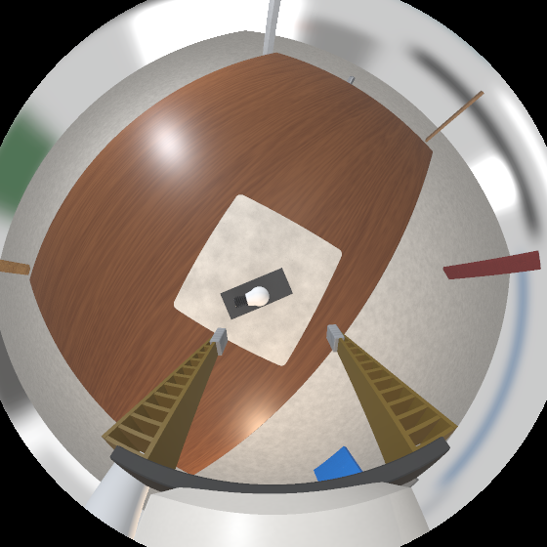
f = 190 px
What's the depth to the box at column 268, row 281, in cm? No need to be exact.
Roughly 42 cm from the viewpoint.
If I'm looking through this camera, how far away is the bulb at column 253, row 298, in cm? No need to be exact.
Approximately 38 cm.
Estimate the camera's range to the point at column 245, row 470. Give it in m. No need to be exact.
Maybe 1.04 m.
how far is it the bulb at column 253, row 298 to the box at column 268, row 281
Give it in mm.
It's about 61 mm.
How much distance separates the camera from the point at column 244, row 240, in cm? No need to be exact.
It's roughly 46 cm from the lens.
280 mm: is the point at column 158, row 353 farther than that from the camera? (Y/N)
Y.
